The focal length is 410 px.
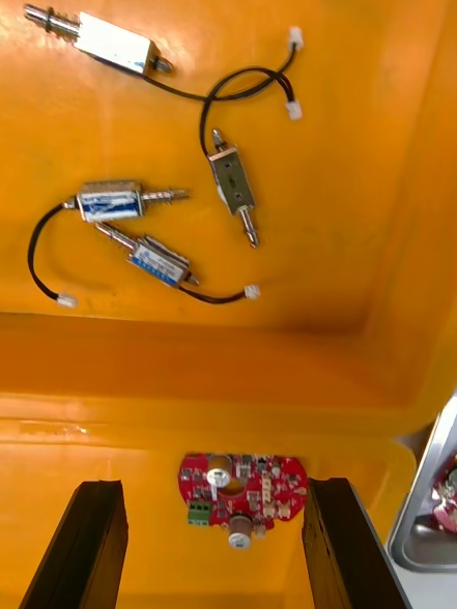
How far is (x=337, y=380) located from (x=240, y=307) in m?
0.07

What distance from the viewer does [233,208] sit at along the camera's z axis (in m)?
0.20

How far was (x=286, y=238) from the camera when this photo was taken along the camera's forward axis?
8.72 inches

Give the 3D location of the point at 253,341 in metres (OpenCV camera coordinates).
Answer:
(0.014, 0.021, 0.236)

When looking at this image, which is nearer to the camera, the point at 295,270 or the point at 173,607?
the point at 295,270

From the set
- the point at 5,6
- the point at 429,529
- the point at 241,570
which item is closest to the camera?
the point at 5,6

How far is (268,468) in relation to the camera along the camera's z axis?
27.6 centimetres

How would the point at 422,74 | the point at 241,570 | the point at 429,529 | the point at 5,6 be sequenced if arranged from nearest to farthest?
the point at 5,6
the point at 422,74
the point at 429,529
the point at 241,570

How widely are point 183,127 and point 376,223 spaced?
113mm

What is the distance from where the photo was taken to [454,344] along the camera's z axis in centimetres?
17.9

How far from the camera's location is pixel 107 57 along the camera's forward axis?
167 millimetres

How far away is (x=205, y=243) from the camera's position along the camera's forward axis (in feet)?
0.72

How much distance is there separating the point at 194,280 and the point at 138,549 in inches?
9.39

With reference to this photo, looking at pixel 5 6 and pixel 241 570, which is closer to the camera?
pixel 5 6

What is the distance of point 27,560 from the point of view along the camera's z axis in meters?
0.32

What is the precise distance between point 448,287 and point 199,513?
225mm

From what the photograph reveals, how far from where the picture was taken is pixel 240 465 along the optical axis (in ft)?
0.91

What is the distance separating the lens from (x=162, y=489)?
29.5 cm

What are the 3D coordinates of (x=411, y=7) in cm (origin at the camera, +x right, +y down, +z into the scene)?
(8.2, -13.3, 18.0)

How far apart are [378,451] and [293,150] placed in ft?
0.51

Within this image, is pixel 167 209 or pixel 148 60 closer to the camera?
pixel 148 60

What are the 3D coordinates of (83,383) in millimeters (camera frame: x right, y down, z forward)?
(-67, 37, 186)

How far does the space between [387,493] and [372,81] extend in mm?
208
